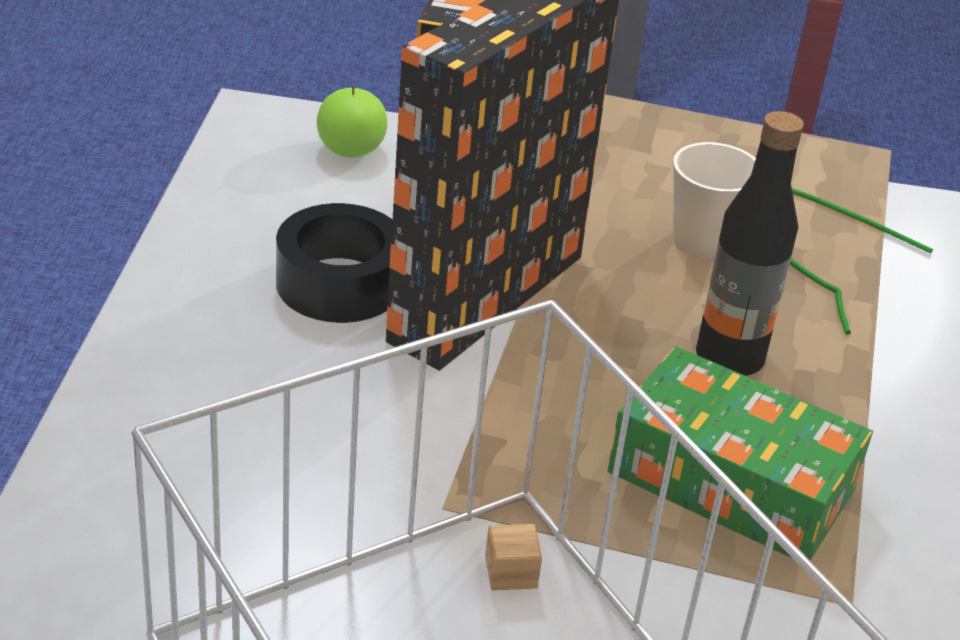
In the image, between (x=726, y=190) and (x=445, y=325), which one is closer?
(x=445, y=325)

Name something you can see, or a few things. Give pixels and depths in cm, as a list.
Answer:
- cup [705,202]: 141.7 cm

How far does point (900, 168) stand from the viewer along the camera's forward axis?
326.8 cm

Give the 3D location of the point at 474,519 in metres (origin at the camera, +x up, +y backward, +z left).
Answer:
(-0.148, -1.176, 0.004)

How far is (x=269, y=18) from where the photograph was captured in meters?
3.561

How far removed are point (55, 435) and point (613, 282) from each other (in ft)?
1.668

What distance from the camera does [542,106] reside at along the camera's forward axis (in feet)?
4.127

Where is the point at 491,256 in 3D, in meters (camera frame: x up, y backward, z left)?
(0.052, -1.296, -0.009)

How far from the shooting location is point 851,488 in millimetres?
1212

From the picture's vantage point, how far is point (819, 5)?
309.0cm

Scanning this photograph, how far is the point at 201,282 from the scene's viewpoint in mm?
1377

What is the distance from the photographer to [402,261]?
126.9cm

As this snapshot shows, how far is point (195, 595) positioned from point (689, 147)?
0.637 m

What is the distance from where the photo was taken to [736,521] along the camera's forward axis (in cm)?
118.0

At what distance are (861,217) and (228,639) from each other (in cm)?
77.8

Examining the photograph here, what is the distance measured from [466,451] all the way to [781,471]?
244 millimetres

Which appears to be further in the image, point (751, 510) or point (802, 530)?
point (802, 530)

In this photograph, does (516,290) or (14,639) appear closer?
(14,639)
